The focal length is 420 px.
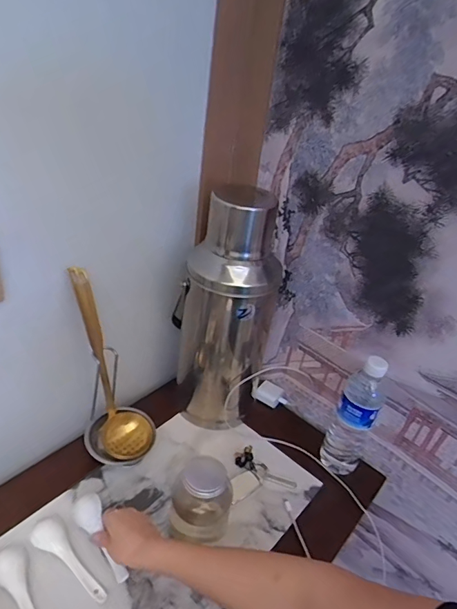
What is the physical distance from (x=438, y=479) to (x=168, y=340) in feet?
1.634

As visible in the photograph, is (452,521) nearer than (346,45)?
No

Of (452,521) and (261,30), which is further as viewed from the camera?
(452,521)

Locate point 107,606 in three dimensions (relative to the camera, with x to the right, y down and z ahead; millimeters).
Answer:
(-146, 363, 511)

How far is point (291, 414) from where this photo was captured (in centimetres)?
80.6

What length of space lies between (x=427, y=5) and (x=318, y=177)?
0.763 ft

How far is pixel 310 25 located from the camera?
560 millimetres

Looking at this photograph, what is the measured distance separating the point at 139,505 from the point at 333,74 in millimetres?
672

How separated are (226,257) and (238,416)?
1.047 ft

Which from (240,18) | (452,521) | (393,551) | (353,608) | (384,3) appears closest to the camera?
(353,608)

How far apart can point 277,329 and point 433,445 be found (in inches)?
12.41

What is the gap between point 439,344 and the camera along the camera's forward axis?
0.595 meters

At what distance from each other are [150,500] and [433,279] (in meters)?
0.516

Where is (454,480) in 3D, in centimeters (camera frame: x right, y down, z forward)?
(34.3, 26.7, 64.5)

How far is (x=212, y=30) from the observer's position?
0.578m

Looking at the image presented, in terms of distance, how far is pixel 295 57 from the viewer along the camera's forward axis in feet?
1.934

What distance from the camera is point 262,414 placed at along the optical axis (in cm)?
81.4

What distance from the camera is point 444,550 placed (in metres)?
0.705

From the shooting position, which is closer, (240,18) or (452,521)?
(240,18)

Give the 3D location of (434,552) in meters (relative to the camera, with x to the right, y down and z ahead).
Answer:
(0.348, 0.420, 0.718)

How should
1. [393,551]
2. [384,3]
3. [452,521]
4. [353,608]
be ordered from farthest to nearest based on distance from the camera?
[393,551] → [452,521] → [384,3] → [353,608]

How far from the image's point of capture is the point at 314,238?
2.223 ft

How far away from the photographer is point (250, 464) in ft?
2.265
